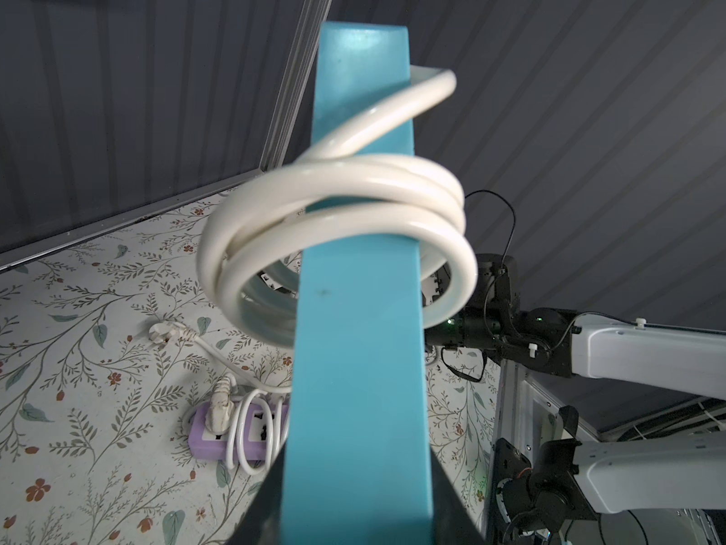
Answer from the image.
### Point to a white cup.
can't see any white cup

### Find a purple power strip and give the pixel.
x=220, y=439

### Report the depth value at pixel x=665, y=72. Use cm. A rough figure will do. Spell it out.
forty-four centimetres

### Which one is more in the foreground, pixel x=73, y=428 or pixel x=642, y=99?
pixel x=73, y=428

